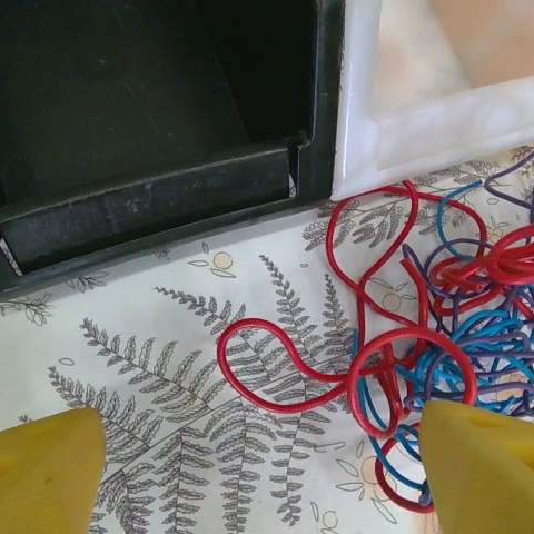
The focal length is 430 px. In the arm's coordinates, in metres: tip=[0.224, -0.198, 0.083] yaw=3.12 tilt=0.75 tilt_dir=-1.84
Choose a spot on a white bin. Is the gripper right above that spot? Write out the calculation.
White bin: at (448, 111)
Spot straight below the gripper: (218, 410)
Error right in the picture ≈ 0.076 m
Error up in the picture ≈ 0.102 m
Picture right, in the arm's axes = (cos(yaw), sin(yaw)) = (cos(3.12), sin(3.12)) = (-1.000, 0.022)
Picture up, in the arm's axes = (-sin(yaw), cos(yaw)) = (-0.022, -1.000)
Move = error right × picture right + error up × picture up = 0.076 × (-1.000, 0.022) + 0.102 × (-0.022, -1.000) = (-0.078, -0.100) m
New position = tip + move = (0.224, -0.198) + (-0.078, -0.100) = (0.146, -0.298) m
Length of the move = √((-0.078)² + (-0.100)²) = 0.127 m
Lined up (within 0.02 m)? 0.127 ≥ 0.02, so no
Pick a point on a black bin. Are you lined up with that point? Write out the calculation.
Black bin: at (115, 211)
Spot straight below the gripper: (218, 410)
Error right in the picture ≈ -0.036 m
Error up in the picture ≈ 0.058 m
Picture right, in the arm's axes = (cos(yaw), sin(yaw)) = (cos(3.12), sin(3.12)) = (-1.000, 0.022)
Picture up, in the arm's axes = (-sin(yaw), cos(yaw)) = (-0.022, -1.000)
Move = error right × picture right + error up × picture up = -0.036 × (-1.000, 0.022) + 0.058 × (-0.022, -1.000) = (0.035, -0.059) m
New position = tip + move = (0.224, -0.198) + (0.035, -0.059) = (0.259, -0.257) m
Length of the move = √(0.035² + (-0.059)²) = 0.069 m
Lined up (within 0.02 m)? 0.069 ≥ 0.02, so no
